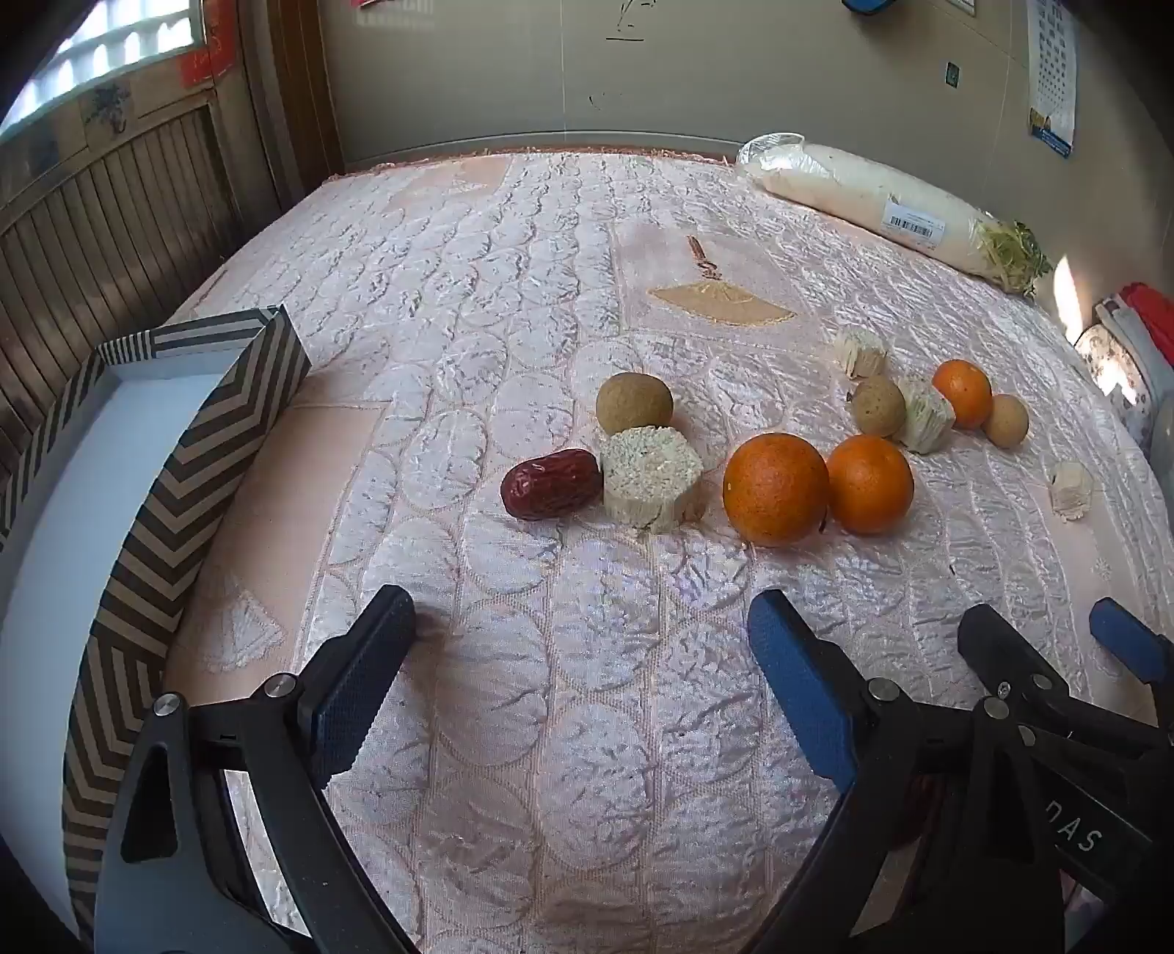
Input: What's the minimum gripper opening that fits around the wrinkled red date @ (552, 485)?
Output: Looks like 0.7 inches.
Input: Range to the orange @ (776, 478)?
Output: 4.3 inches from the camera.
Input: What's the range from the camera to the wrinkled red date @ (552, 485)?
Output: The depth is 4.8 inches.
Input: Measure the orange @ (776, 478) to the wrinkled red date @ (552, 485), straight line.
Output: The distance is about 2.4 inches.
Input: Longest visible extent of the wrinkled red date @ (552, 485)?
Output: Around 1.1 inches, longest side.
